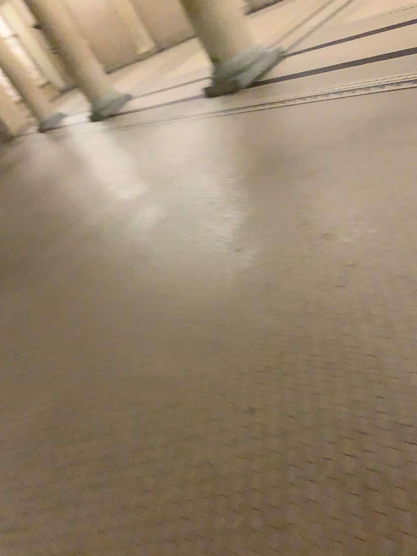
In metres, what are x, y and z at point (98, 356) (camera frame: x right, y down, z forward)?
(-0.57, 0.44, 2.41)

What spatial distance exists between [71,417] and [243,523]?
43.0 inches

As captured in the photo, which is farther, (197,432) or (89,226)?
(89,226)

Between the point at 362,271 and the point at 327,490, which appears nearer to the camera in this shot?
the point at 327,490

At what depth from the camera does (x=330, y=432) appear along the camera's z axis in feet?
4.51

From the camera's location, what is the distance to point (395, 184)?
2.23 meters

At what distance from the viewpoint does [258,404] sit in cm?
161

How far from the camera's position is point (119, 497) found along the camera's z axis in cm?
160

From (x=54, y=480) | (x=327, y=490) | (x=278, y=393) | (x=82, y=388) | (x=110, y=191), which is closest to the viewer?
(x=327, y=490)

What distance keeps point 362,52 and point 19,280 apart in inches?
146

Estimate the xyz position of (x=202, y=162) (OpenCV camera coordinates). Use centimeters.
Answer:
(-5, -97, 409)

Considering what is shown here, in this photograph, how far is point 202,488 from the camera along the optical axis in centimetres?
145

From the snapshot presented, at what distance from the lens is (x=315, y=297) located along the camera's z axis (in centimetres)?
189

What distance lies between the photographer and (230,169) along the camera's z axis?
141 inches

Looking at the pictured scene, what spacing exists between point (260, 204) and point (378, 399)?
166 cm

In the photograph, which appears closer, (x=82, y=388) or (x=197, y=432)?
(x=197, y=432)

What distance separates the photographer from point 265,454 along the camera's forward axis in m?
1.43

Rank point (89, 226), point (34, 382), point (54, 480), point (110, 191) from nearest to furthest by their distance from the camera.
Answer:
1. point (54, 480)
2. point (34, 382)
3. point (89, 226)
4. point (110, 191)

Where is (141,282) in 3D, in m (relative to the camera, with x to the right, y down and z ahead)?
(-0.40, 0.06, 2.83)

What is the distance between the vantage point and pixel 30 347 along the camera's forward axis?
291cm

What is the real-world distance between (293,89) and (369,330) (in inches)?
137

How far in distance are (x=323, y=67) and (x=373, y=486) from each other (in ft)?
13.7

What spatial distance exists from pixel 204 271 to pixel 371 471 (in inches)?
58.4
